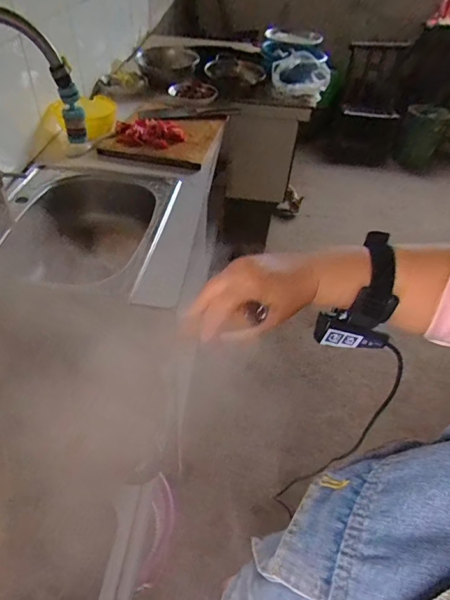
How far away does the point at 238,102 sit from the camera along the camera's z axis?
63.55 inches

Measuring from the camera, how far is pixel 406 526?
204 millimetres

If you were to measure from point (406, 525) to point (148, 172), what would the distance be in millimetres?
1026

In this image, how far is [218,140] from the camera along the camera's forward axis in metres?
1.293

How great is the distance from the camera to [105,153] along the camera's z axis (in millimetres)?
1122

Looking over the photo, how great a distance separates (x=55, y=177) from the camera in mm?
1047

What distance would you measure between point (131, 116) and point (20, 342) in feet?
3.070

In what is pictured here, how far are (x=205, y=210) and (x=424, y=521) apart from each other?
1015mm

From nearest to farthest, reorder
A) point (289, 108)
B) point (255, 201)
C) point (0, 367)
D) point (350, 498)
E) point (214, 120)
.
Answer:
1. point (350, 498)
2. point (0, 367)
3. point (214, 120)
4. point (289, 108)
5. point (255, 201)

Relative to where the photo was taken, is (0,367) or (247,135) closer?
(0,367)

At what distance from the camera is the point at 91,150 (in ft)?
3.703

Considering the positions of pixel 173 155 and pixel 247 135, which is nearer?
pixel 173 155

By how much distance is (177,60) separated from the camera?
5.208 feet

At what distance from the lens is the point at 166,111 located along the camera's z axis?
4.527 feet

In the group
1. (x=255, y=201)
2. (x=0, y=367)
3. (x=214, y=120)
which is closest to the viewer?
(x=0, y=367)

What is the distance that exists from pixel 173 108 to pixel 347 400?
1.200m

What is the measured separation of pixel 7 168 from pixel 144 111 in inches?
19.95

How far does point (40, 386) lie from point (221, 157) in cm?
137.7

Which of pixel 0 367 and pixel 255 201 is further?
pixel 255 201

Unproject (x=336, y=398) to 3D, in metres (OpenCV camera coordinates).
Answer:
(0.420, 0.376, 1.459)

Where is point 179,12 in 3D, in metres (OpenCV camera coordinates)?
(-0.229, -1.384, 2.082)

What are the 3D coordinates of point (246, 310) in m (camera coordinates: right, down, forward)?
(0.018, 0.011, 0.345)

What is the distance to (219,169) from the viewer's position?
1826 mm
